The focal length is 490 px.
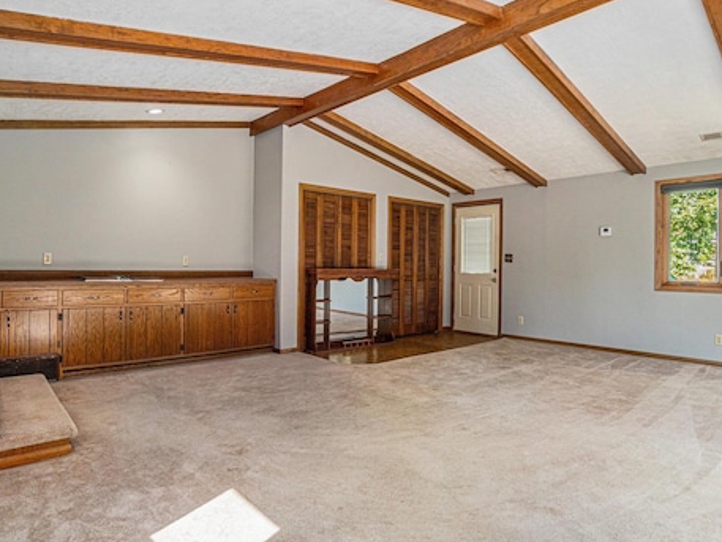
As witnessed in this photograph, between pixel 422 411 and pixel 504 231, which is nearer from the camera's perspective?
pixel 422 411

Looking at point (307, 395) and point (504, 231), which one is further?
point (504, 231)

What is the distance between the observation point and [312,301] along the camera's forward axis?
6122mm

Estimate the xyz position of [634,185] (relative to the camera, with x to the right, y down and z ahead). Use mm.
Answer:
(3400, -1067, 6074)

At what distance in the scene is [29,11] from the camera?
283 cm

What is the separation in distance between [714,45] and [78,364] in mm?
6020

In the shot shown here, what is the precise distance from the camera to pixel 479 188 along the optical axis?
768 cm

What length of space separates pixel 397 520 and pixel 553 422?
1.83 metres

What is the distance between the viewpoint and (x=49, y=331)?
4.52 metres

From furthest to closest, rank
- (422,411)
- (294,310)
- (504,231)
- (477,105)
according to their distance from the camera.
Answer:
(504,231) → (294,310) → (477,105) → (422,411)

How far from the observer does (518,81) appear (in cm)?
448

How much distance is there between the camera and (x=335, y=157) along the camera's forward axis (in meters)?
6.46

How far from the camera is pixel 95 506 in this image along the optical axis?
2.29 metres

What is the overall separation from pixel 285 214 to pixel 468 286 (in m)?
3.48

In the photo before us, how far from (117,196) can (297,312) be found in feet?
8.01

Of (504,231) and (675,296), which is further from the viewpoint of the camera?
(504,231)

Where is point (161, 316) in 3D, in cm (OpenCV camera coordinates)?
(-211, 48, 516)

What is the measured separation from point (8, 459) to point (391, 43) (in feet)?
12.4

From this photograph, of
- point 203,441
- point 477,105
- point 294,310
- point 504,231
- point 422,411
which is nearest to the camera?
point 203,441

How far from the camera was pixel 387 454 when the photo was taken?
2950 millimetres

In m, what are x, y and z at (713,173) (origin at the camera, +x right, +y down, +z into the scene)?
(3.96, -1.10, 5.49)

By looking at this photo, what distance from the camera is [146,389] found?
4.23 metres

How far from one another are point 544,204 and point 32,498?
6.54m
